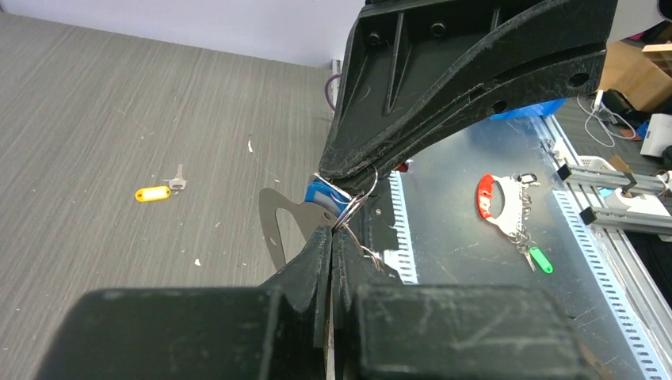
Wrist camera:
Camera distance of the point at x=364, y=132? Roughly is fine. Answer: Looks like 14 centimetres.
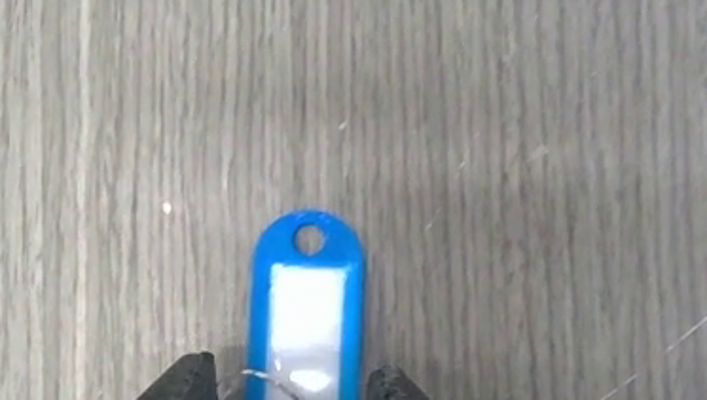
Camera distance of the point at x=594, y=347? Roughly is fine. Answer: Looks like 16 centimetres.
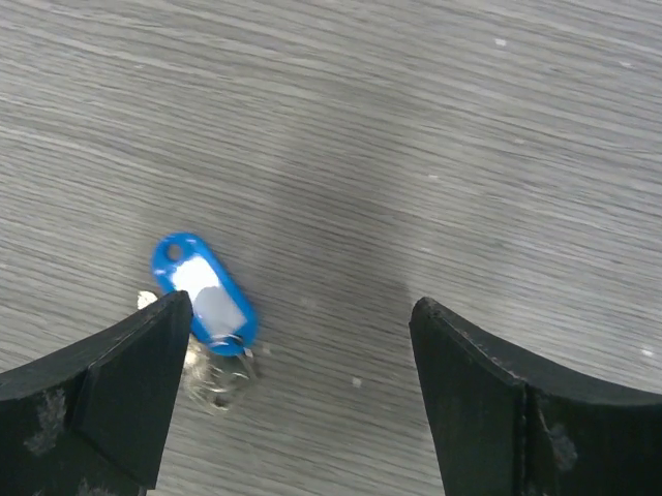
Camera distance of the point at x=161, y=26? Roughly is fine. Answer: Looks like 16 centimetres.
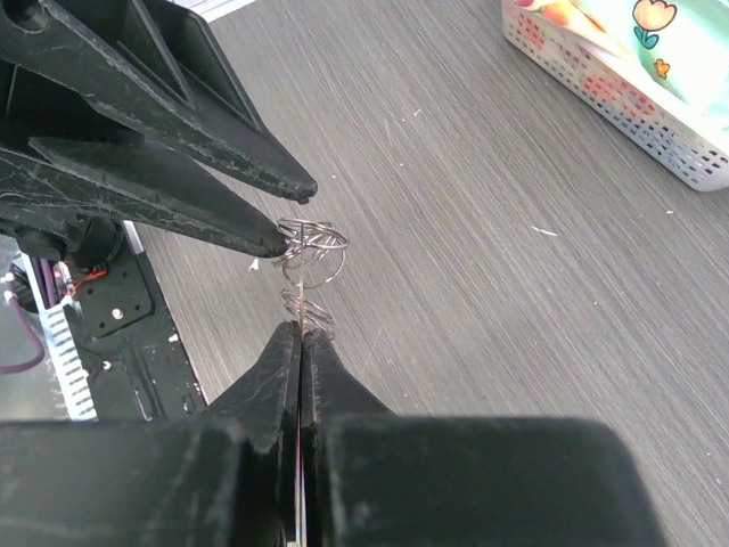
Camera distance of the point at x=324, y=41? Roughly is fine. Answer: Looks like 59 centimetres.
